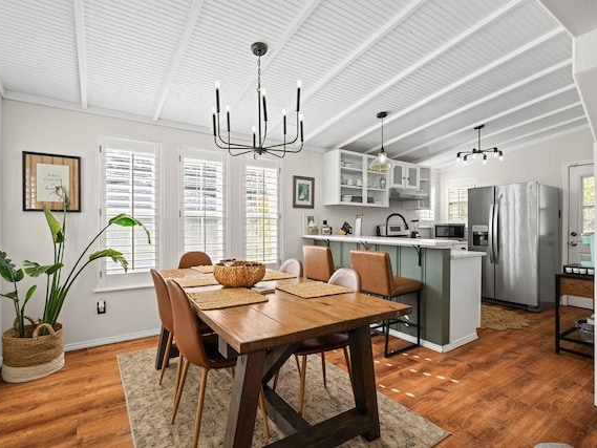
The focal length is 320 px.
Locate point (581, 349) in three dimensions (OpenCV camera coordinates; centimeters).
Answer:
(275, 122, 323)

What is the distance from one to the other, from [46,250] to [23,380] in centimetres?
112

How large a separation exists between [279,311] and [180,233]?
2398 millimetres

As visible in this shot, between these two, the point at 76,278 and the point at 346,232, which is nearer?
the point at 76,278

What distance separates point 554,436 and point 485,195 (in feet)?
13.3

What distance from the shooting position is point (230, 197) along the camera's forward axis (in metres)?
3.96

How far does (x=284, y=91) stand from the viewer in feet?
10.3

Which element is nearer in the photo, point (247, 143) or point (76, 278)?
point (76, 278)

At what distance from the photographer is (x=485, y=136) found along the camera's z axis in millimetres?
5015

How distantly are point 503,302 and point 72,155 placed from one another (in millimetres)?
6055

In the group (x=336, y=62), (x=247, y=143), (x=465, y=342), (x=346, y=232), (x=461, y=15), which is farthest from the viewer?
(x=346, y=232)

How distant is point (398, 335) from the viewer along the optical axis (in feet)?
11.7

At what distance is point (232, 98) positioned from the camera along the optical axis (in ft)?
10.4

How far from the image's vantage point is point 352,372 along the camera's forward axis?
6.37 ft

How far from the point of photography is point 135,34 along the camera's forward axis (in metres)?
2.21

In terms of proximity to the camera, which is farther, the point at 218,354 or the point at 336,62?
the point at 336,62

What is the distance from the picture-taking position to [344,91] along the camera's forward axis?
3.27 m

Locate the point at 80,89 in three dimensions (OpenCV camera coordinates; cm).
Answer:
(-195, -120, 282)

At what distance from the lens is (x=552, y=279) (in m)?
4.98

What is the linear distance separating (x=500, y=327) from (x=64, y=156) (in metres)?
5.07

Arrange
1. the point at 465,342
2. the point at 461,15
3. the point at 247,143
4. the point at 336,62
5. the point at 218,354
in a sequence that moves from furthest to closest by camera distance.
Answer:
the point at 247,143, the point at 465,342, the point at 336,62, the point at 461,15, the point at 218,354

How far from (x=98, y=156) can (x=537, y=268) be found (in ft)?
18.9

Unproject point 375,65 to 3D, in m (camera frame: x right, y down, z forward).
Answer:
(0.66, -1.38, 2.84)
